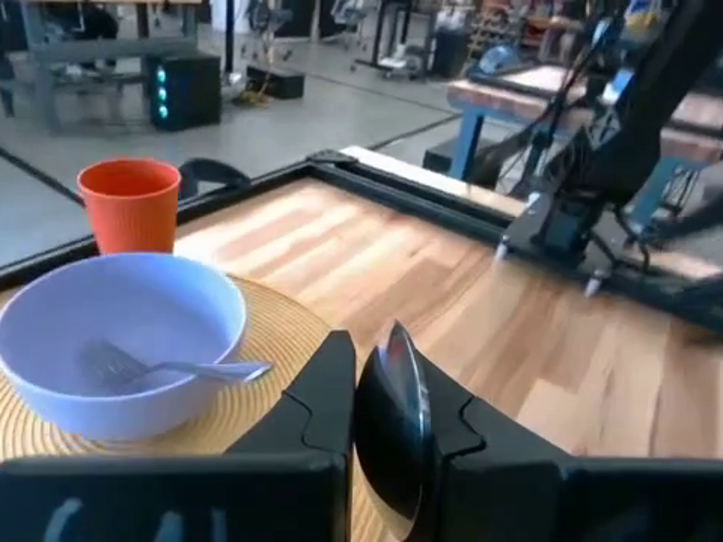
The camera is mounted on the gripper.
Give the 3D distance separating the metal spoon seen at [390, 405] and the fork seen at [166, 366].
~10.5 in
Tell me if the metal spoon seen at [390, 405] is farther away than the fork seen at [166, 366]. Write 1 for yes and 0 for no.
0
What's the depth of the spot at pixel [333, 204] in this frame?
~27.3 in
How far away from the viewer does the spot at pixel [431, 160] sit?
~86.8 in
